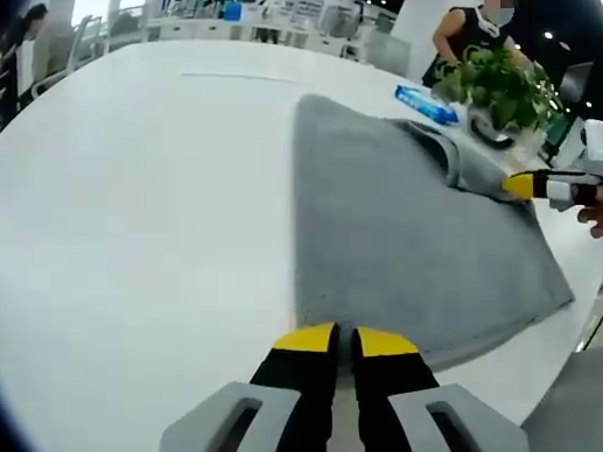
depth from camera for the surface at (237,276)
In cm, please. 13.6 centimetres
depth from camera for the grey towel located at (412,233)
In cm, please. 17.7 centimetres
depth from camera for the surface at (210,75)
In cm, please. 38.3 centimetres
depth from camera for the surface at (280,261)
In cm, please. 14.9 centimetres
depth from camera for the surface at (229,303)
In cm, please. 12.4 centimetres
